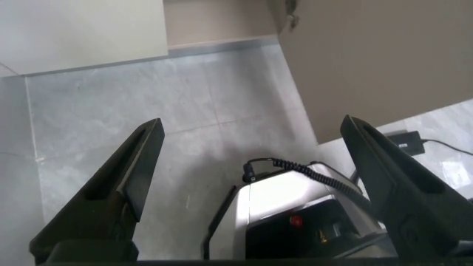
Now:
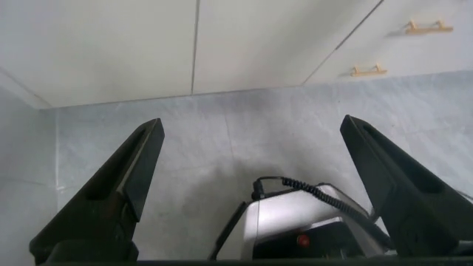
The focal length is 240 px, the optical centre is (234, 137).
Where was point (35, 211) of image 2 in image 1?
[11, 182]
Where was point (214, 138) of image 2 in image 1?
[198, 103]
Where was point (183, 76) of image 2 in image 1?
[157, 33]
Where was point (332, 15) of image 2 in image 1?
out of view
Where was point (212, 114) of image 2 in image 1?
[194, 78]
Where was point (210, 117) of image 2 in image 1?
[192, 81]
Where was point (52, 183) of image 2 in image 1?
[28, 155]
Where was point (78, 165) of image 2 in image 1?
[56, 135]
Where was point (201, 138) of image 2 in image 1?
[184, 103]
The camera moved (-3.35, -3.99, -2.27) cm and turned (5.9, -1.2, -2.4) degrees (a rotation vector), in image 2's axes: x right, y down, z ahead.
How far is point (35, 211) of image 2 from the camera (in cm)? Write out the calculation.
Match in image 1: (11, 182)
Lens distortion: small
Without the rotation = (11, 182) rotated by (-5.9, 1.2, 2.4) degrees = (13, 198)
Disparity in x = 13 - 35 = -22 px
Pixels from centre = 13 - 234 = -221 px
Depth = (focal length · move right - pixels from centre · move ahead) / disparity = (240 · (-3.35) - (-221) · (-2.27)) / (-22) = (-804 - 501.67) / (-22) = -1305.67 / (-22) = 59.3 cm
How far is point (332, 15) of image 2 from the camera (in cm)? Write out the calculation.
Match in image 1: out of view, so can't triangulate
Depth by eye ≈ 49.8 cm
